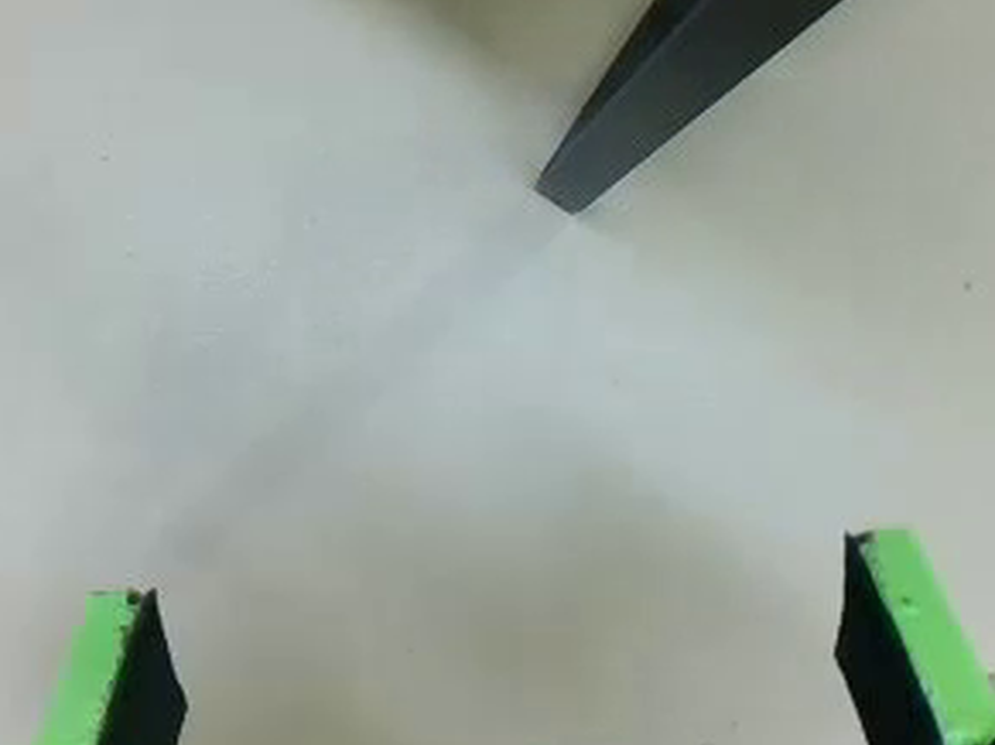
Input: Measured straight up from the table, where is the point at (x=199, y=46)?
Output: approximately 0.0 cm
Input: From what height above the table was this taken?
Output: approximately 25.4 cm
